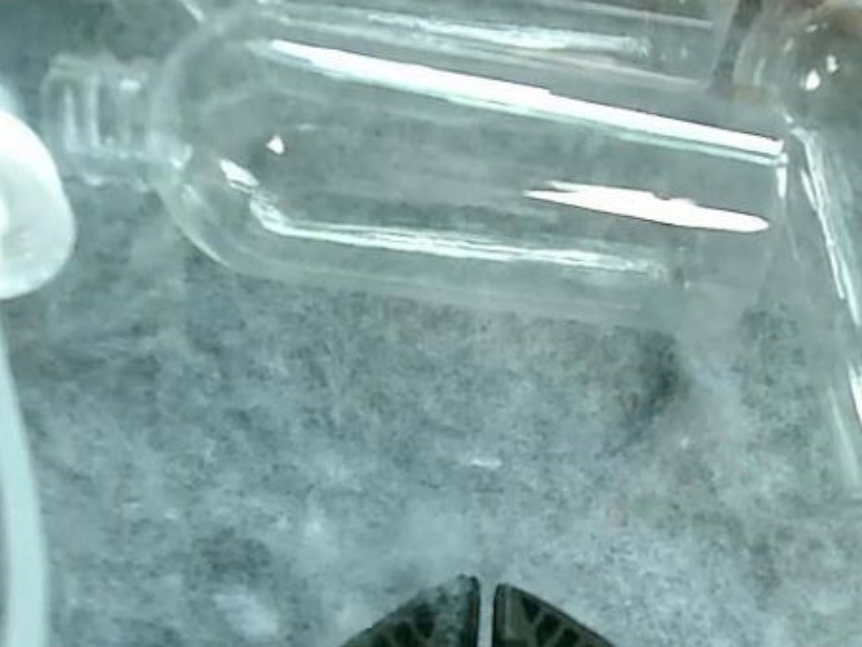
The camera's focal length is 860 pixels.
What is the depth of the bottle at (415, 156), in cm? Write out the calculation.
Real size: about 14.0 cm
Edges: (45, 108), (782, 205)
Apparent size = sqrt((782 - 45)^2 + (205 - 108)^2) = 743 px
Depth = focal length * real size / apparent size = 860 * 14.0 / 743 = 16.2 cm
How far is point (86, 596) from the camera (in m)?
0.135
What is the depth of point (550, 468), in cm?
15.6
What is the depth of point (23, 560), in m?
0.133
